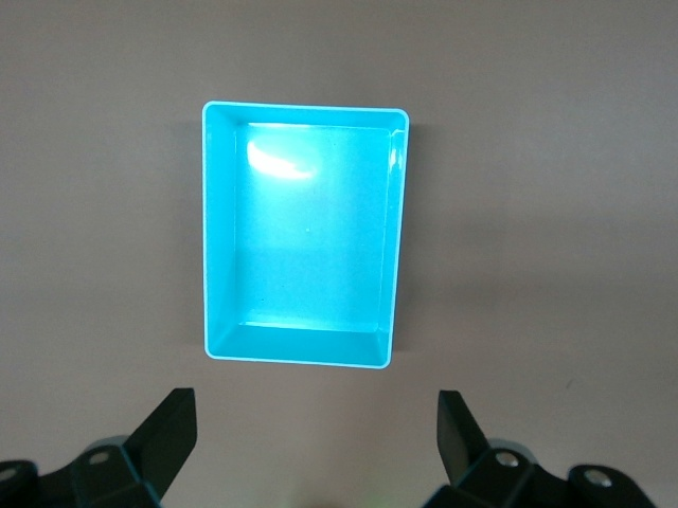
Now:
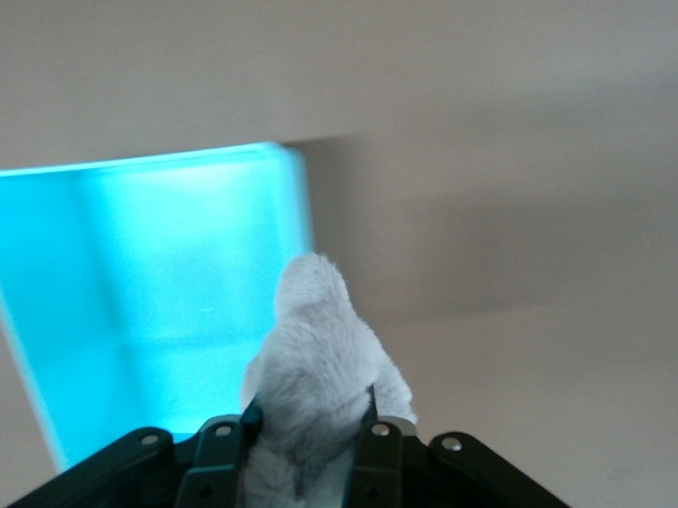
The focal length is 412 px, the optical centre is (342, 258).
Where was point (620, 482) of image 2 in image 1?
[571, 393]
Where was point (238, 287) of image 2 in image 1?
[335, 216]
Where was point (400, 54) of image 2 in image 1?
[468, 82]
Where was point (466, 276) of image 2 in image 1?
[487, 228]
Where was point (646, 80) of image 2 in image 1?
[602, 121]
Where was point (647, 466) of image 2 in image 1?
[589, 381]
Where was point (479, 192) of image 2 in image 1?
[502, 173]
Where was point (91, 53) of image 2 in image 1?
[276, 48]
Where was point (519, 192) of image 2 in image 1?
[526, 176]
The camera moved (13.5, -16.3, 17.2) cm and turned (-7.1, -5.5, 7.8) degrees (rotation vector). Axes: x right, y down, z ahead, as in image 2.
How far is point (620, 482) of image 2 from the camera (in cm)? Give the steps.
In image 1: (571, 393)
Lens distortion: small
Corrected for the turn = (571, 393) rotated by (7.1, 5.5, -7.8) degrees = (632, 309)
Disparity in y = 309 - 482 = -173 px
Pixels from centre = 309 - 258 = 51 px
Depth = (focal length × move down - pixels from centre × move ahead) / disparity = (412 × (-16.3) - 51 × 17.2) / (-173) = (-6715.6 - 877.2) / (-173) = -7592.8 / (-173) = 43.9 cm
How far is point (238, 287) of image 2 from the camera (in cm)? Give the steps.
In image 1: (335, 216)
Lens distortion: small
Corrected for the turn = (335, 216) rotated by (7.1, 5.5, -7.8) degrees = (365, 162)
Disparity in x = 365 - 238 = 127 px
Pixels from centre = 365 - 342 = 23 px
Depth = (focal length × move right - pixels from centre × move ahead) / disparity = (412 × 13.5 - 23 × 17.2) / 127 = (5562 - 395.6) / 127 = 5166.4 / 127 = 40.7 cm
